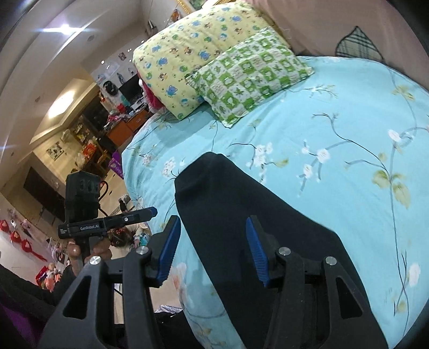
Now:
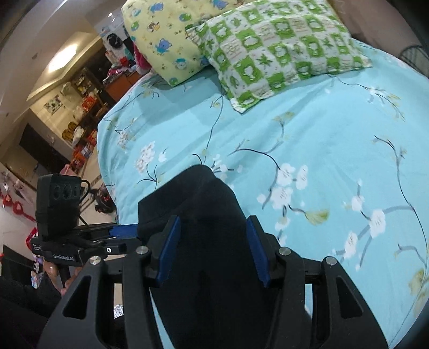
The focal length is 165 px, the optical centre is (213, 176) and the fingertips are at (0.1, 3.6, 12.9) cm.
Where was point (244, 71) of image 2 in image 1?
[227, 101]
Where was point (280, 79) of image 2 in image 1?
[251, 102]
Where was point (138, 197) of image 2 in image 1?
[167, 190]
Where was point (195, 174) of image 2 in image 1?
[208, 155]
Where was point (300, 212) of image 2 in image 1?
[271, 163]
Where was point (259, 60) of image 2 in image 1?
[235, 92]
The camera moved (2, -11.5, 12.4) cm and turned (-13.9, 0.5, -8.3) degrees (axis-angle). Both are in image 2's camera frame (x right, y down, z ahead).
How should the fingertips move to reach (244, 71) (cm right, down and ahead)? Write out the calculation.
Same point in image 1: (227, 101)
Lens distortion: too large to triangulate
Depth by eye: about 24.2 cm
Right of the camera: about 5.4 cm
Down from the camera: about -18.4 cm
Offset = (right, down, depth) - fingertips = (5.4, -18.4, 24.2) - (0.1, 3.6, 12.9) = (5.3, -22.0, 11.3) cm
If I closed now, would that point be between the fingertips? no
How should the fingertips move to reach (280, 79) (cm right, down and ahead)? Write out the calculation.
Same point in image 1: (251, 102)
Lens distortion: too large to triangulate
Depth by eye: about 24.3 cm
Right of the camera: about 12.1 cm
Down from the camera: about -17.5 cm
Offset = (right, down, depth) - fingertips = (12.1, -17.5, 24.3) - (0.1, 3.6, 12.9) = (12.0, -21.1, 11.4) cm
If I closed now, would that point be between the fingertips? no
